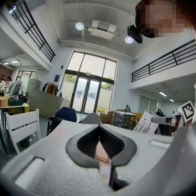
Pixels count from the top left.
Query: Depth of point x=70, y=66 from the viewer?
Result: 3.63 meters
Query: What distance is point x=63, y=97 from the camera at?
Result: 3.46 meters
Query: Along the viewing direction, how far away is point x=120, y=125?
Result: 2.40 meters
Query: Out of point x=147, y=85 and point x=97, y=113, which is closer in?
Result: Point x=147, y=85
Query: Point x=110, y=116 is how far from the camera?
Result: 2.98 meters
